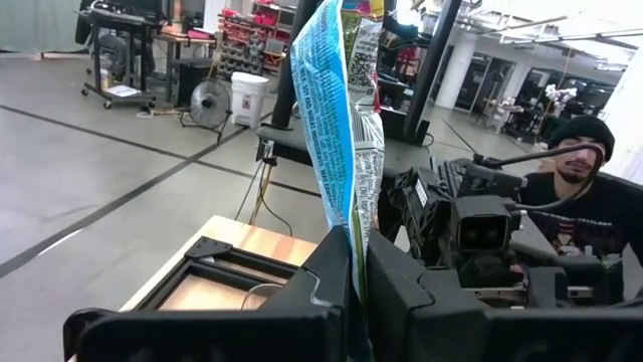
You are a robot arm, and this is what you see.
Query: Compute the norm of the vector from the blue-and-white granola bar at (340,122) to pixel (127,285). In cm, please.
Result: 179 centimetres.
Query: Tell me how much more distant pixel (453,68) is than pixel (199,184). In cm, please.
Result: 216 centimetres.
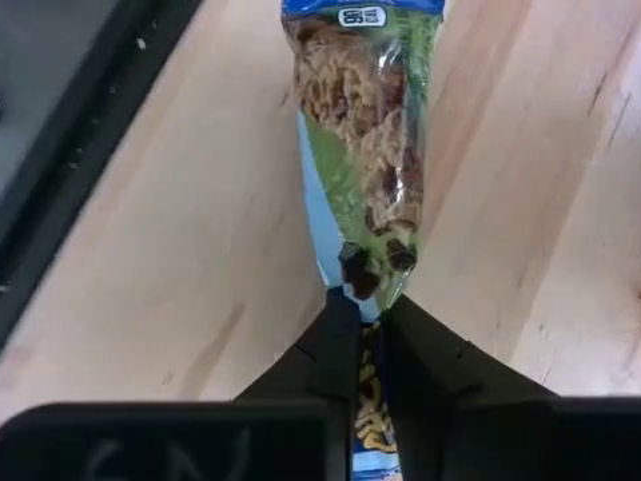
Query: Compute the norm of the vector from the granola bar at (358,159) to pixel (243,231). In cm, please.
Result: 5 centimetres.
